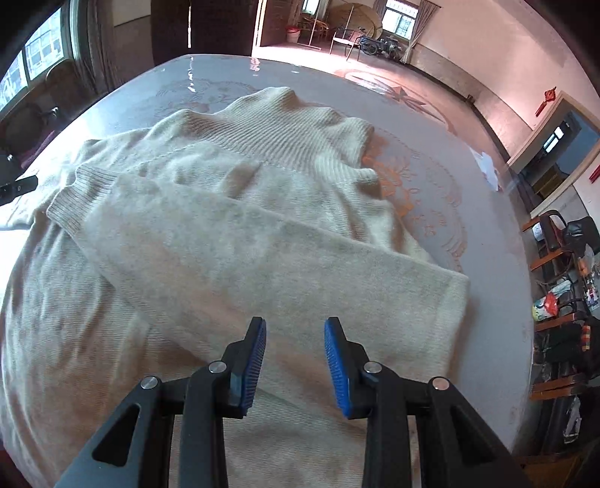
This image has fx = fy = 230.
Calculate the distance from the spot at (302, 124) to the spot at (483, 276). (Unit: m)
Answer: Looks like 0.306 metres.
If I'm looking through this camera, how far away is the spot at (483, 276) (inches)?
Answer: The camera is 8.5 inches from the spot at (483, 276).
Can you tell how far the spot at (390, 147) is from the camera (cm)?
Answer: Its depth is about 28.6 centimetres.
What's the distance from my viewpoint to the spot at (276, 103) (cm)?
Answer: Approximately 28.5 centimetres.
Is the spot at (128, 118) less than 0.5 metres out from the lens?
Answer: yes
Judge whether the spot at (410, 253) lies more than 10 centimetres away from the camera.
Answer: yes
